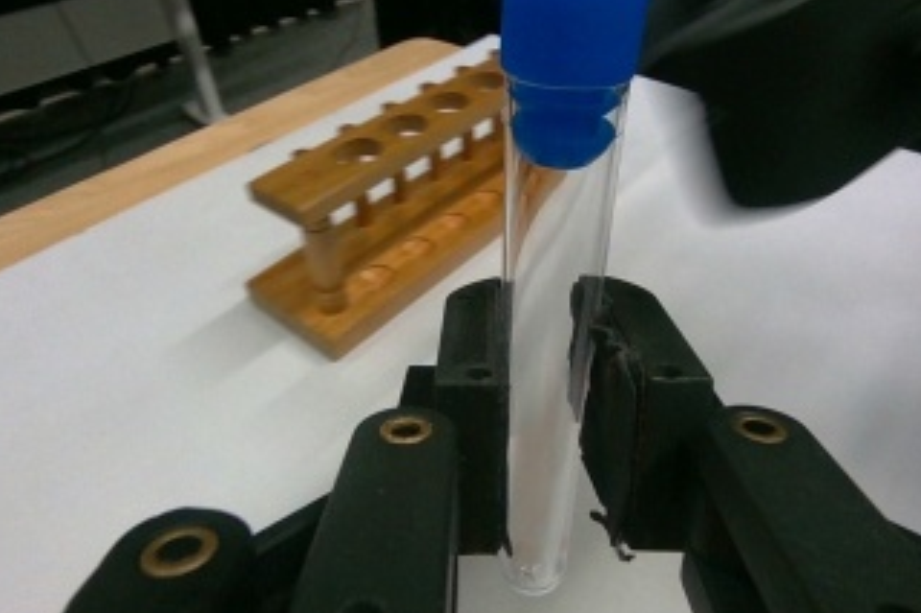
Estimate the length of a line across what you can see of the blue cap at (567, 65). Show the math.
Actual size ≈ 1.3 cm
Endpoints: (503, 63), (635, 69)
Size in pixels = √((635 − 503)² + (69 − 63)²) = 132 px
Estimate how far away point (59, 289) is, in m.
0.34
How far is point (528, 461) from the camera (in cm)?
9.0
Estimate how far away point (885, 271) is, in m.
0.34
